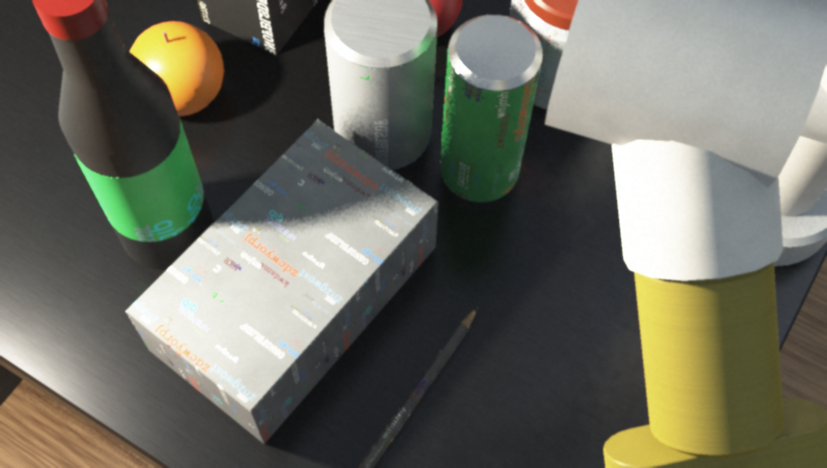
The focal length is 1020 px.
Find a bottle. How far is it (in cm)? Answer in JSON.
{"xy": [126, 136], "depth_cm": 52.5}
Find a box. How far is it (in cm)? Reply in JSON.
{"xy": [288, 278], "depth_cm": 58.3}
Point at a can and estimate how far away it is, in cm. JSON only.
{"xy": [488, 105], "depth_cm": 57.6}
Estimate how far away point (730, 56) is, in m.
0.308
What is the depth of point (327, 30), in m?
0.594
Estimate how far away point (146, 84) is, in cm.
52.4
